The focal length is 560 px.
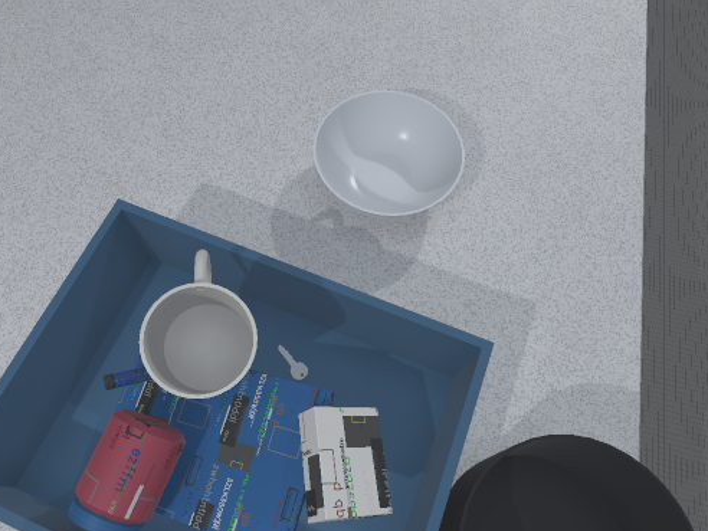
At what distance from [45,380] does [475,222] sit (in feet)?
1.707

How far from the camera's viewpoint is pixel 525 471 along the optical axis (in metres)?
0.593

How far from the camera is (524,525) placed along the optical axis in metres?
0.571

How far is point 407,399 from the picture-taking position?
61.7 centimetres

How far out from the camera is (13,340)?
0.618 meters

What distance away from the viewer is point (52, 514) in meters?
0.504

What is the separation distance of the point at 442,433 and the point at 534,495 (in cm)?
12.3

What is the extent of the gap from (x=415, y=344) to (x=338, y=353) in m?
0.096

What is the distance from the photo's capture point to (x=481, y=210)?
72.7 centimetres

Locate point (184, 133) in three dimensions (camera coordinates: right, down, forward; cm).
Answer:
(-22.8, -17.9, 75.0)

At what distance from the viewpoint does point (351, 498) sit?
46.6 centimetres

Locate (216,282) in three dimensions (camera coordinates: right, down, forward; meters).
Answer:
(-0.162, 0.020, 0.655)

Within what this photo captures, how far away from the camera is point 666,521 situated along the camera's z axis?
50.2 centimetres

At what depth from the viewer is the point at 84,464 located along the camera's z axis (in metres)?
0.566

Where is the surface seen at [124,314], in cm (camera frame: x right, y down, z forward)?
(-26.6, 5.6, 63.6)
